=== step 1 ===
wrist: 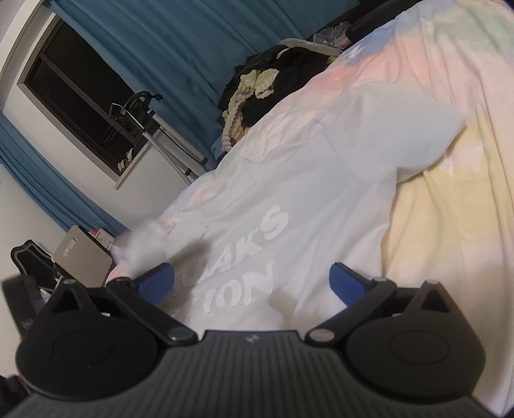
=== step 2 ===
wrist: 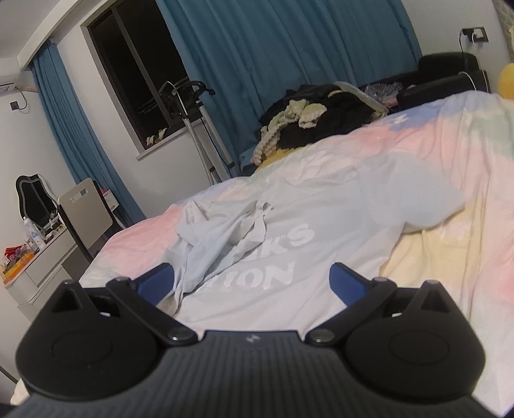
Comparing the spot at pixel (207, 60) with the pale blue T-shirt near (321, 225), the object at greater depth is the spot at pixel (207, 60).
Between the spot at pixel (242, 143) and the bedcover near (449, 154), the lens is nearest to the bedcover near (449, 154).
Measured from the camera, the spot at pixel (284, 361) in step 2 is 1.9 inches away.
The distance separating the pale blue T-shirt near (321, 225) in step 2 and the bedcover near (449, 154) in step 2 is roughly 12.1 inches.
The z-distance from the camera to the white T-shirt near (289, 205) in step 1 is 11.2 inches.
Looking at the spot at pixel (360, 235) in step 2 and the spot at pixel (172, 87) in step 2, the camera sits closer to the spot at pixel (360, 235) in step 2.
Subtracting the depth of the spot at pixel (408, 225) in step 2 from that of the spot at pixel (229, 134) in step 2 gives 51.2 inches.
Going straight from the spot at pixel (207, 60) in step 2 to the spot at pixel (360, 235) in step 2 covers 60.3 inches.
